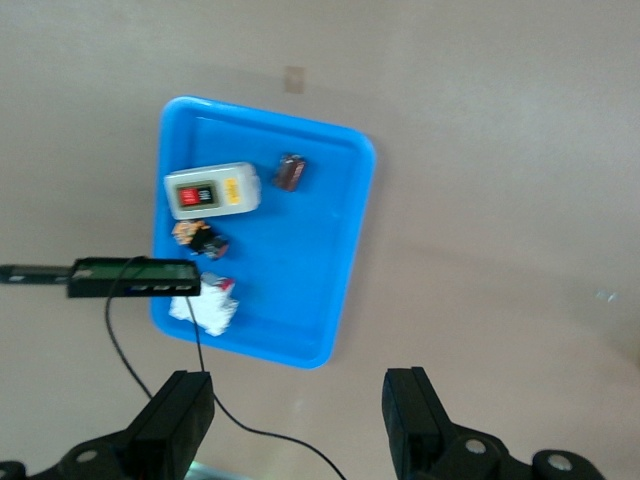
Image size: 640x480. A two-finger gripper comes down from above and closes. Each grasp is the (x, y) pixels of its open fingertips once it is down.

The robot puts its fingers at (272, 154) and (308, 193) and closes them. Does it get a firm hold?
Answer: Yes

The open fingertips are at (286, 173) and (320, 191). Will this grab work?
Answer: No

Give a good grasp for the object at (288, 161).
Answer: [[274, 162], [309, 179]]

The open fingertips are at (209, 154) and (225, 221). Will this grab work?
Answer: Yes

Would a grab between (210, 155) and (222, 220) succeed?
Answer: Yes

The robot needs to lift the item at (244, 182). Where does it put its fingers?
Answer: [[210, 156], [223, 218]]

